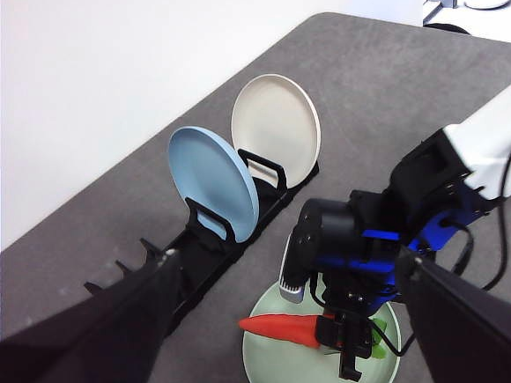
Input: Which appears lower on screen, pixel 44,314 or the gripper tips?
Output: Pixel 44,314
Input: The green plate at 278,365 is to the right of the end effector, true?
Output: No
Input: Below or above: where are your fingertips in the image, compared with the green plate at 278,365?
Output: Above
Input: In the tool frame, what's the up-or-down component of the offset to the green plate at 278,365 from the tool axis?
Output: 0.339 m down
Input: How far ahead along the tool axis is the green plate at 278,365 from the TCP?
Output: Roughly 0.293 m
